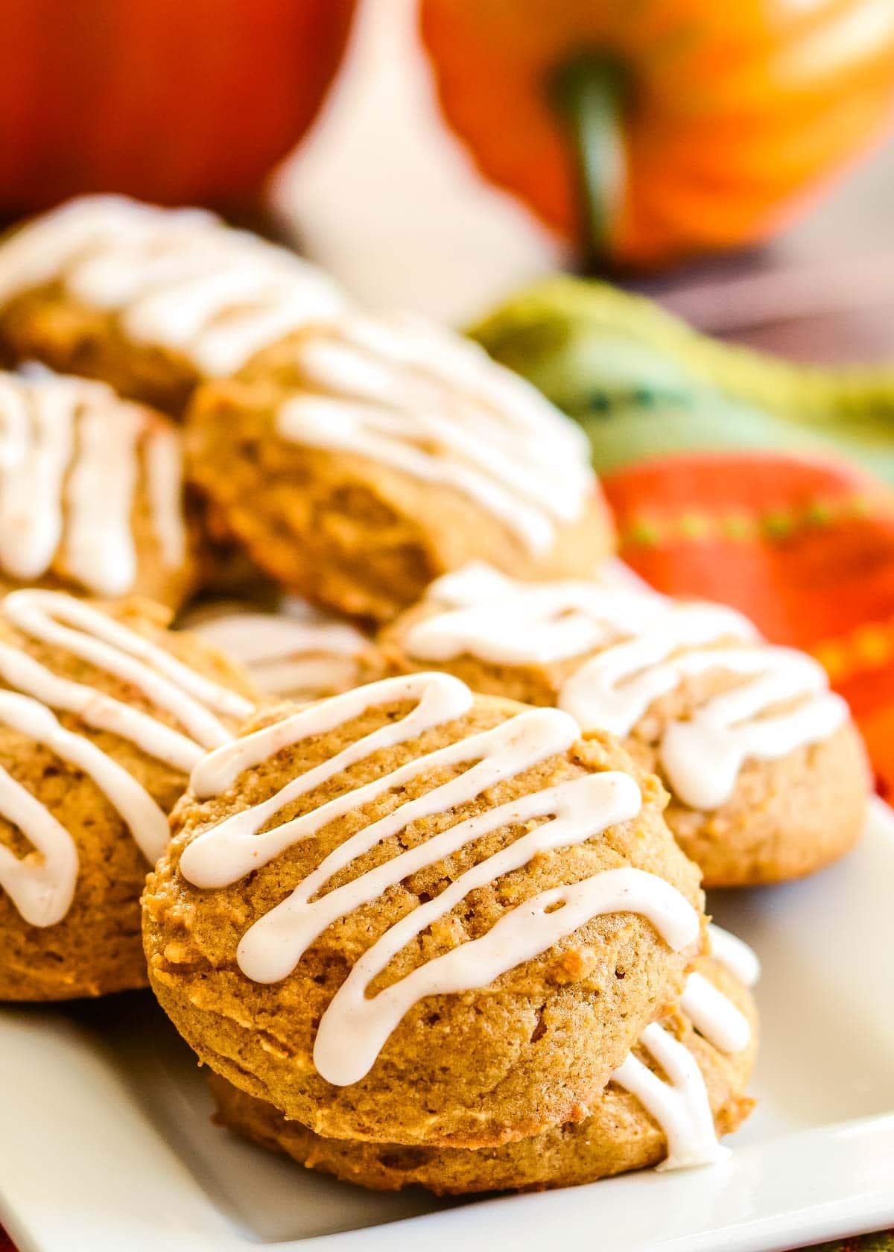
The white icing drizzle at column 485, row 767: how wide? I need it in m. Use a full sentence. To fit around the white icing drizzle at column 485, row 767, the fingers should spread 0.053 meters.
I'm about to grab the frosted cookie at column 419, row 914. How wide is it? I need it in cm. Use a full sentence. The true width of the frosted cookie at column 419, row 914 is 5.9 centimeters.
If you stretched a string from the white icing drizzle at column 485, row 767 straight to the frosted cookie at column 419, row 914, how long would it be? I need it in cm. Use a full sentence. The straight-line distance between the white icing drizzle at column 485, row 767 and the frosted cookie at column 419, row 914 is 2.0 centimeters.
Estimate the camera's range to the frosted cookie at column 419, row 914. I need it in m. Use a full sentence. The distance between the lens and the frosted cookie at column 419, row 914 is 0.239 meters.
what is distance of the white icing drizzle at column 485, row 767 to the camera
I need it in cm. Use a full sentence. The distance from the camera to the white icing drizzle at column 485, row 767 is 24.9 centimeters.
